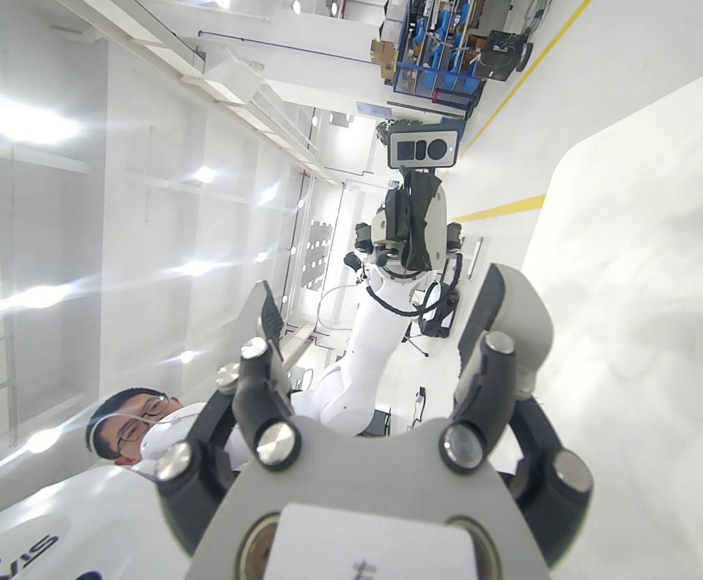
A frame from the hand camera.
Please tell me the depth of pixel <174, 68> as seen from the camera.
Estimated at 170.5 in.

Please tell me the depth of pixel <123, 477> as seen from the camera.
Estimated at 12.1 in.

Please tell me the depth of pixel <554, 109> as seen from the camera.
Estimated at 74.1 in.

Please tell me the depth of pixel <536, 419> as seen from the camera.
Estimated at 2.9 in.

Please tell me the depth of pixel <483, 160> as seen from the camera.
Estimated at 132.7 in.

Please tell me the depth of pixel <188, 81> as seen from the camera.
Estimated at 179.1 in.

